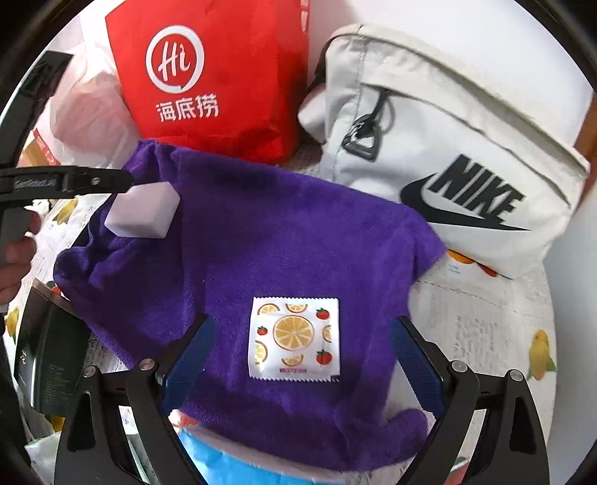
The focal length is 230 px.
How much distance separates the camera from the spot at pixel (388,269)?
a: 0.103m b: 0.172m
=> b
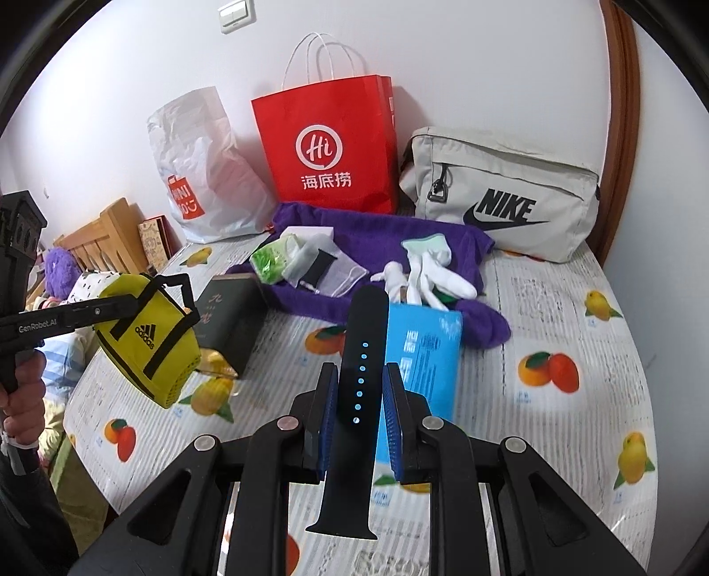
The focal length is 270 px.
How much distance separates the camera from the spot at pixel (517,115)?
a: 0.758m b: 0.376m
=> b
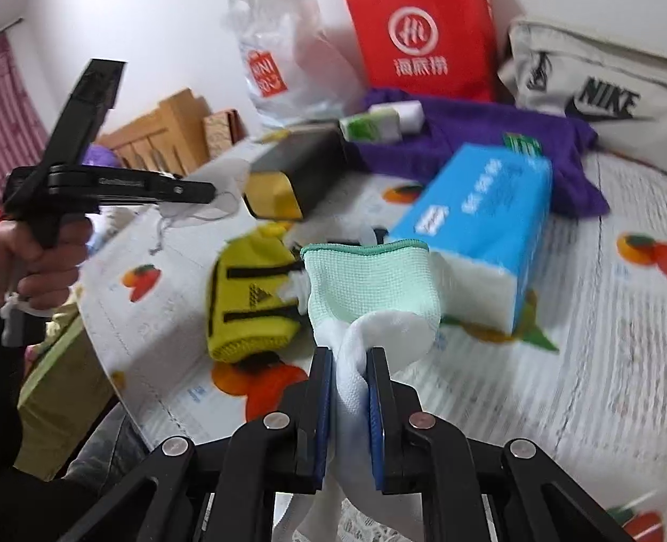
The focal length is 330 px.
How much distance separates the camera from the spot at pixel (587,389)?
a: 0.141m b: 0.034m c: 0.287m d: 0.069m
=> a
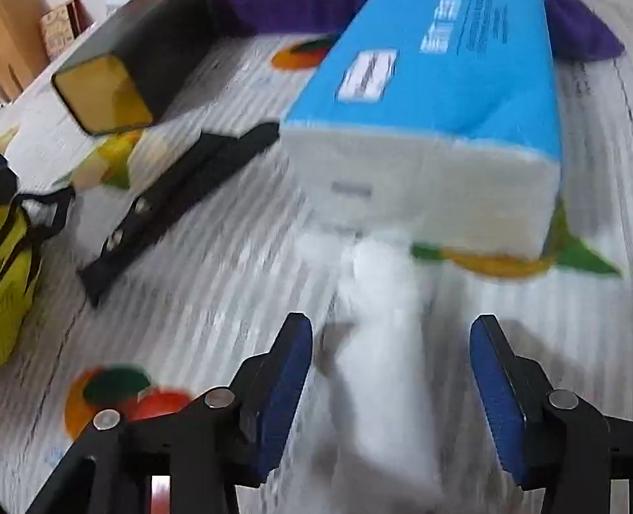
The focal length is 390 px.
How much distance separates the camera from the spot at pixel (384,102)?
a: 0.063m b: 0.323m c: 0.109m d: 0.187m
=> c
